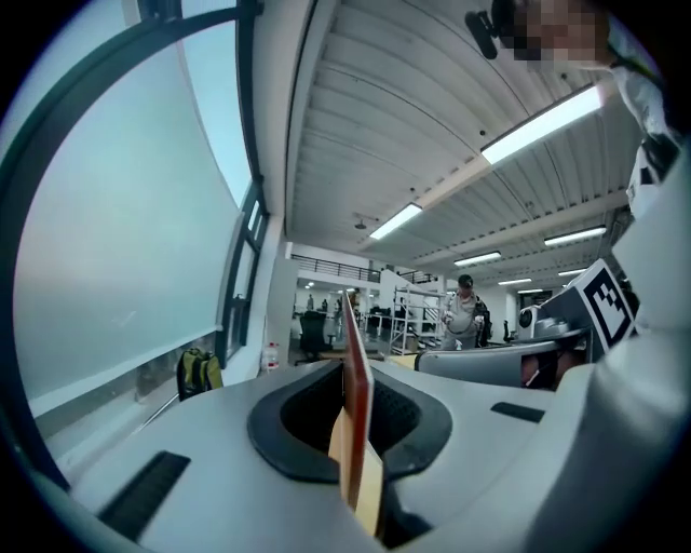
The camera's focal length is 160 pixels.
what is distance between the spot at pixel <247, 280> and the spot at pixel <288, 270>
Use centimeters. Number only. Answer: 66
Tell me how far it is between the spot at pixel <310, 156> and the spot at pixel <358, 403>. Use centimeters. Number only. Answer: 230
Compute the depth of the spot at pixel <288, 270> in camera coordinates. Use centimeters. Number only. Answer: 257
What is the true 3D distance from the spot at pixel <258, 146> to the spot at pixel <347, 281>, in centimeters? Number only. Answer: 423
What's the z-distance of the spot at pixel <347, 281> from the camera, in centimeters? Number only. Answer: 514
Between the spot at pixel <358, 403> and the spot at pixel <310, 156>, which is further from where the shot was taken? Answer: spot at pixel <310, 156>
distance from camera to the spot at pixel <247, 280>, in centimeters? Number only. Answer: 219
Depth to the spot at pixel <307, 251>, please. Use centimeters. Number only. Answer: 512
